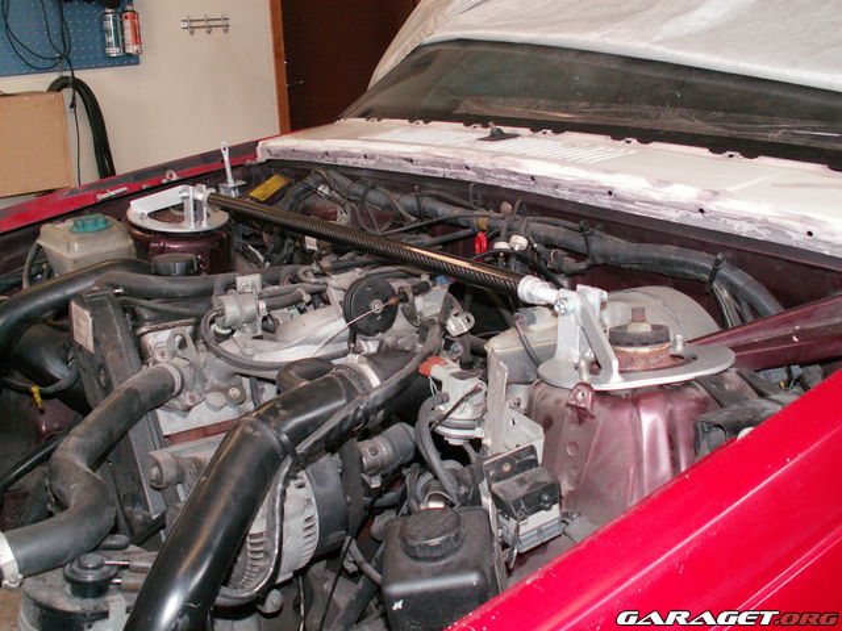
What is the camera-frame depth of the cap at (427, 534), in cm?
78.0
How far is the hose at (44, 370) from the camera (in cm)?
128.0
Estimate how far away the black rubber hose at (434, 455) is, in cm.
87.0
